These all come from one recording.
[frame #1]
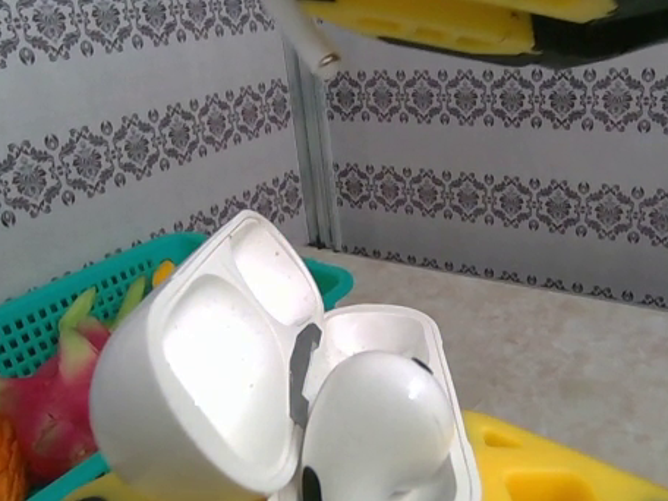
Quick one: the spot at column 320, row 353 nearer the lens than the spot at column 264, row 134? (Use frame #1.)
yes
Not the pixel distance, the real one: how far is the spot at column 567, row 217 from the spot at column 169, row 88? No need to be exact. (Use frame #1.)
0.49 m
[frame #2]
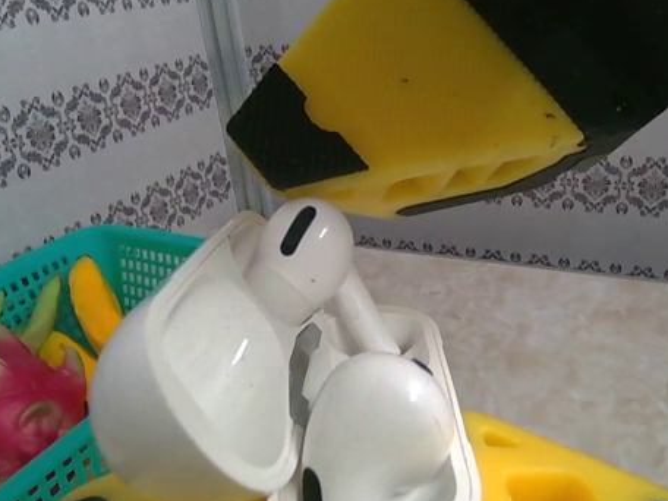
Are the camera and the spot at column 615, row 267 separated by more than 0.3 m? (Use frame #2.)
yes
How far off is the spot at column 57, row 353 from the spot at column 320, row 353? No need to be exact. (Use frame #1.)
0.41 m
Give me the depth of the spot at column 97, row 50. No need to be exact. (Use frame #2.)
0.62 m
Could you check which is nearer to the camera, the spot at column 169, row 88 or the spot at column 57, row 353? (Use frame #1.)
the spot at column 57, row 353
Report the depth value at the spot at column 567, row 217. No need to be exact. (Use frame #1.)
0.69 m
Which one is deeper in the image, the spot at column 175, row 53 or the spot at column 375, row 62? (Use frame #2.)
the spot at column 175, row 53
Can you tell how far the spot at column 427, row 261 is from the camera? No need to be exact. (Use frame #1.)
0.83 m
